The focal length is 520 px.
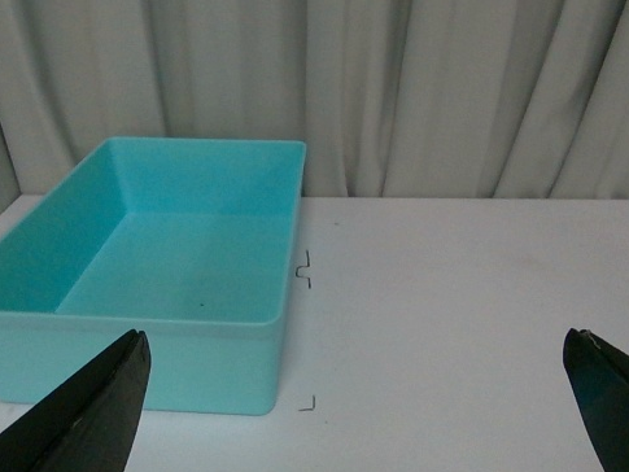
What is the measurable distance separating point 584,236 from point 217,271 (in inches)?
18.08

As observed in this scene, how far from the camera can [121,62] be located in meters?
0.53

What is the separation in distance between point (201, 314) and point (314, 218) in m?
0.23

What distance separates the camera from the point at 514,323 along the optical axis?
1.636 ft

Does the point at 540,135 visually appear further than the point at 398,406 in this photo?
Yes

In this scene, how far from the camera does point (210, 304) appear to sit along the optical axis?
1.659 feet

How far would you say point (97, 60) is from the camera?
0.54 meters

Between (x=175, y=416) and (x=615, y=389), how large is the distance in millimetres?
362

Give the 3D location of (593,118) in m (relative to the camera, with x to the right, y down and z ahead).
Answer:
(0.311, -0.131, 0.577)

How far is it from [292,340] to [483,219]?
337 millimetres

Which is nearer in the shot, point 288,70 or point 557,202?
point 288,70

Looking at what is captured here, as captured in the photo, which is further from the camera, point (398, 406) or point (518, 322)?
point (518, 322)

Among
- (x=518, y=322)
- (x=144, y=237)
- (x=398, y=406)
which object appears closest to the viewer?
(x=398, y=406)

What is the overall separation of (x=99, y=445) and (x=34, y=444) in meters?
0.01

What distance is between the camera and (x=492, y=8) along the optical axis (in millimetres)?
515

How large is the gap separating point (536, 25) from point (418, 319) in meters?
0.34

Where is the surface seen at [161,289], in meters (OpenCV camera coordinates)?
(-0.156, 0.055, 0.526)

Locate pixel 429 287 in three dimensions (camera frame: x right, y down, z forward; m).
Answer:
(0.122, 0.054, 0.552)

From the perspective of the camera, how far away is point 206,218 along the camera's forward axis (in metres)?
0.62

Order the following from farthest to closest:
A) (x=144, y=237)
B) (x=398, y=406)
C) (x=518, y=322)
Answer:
(x=144, y=237) → (x=518, y=322) → (x=398, y=406)

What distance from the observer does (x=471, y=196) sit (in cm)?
63.5

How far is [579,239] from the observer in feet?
2.14

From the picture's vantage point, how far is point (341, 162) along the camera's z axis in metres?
0.60
